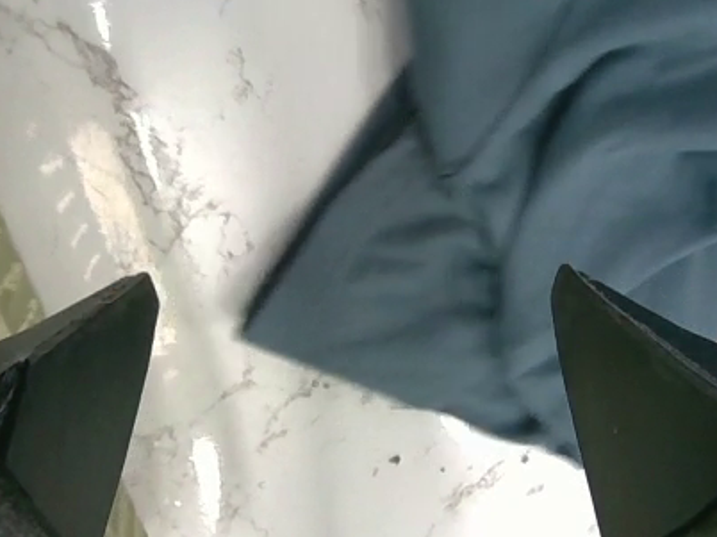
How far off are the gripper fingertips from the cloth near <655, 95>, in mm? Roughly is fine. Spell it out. one hundred seventy-seven millimetres
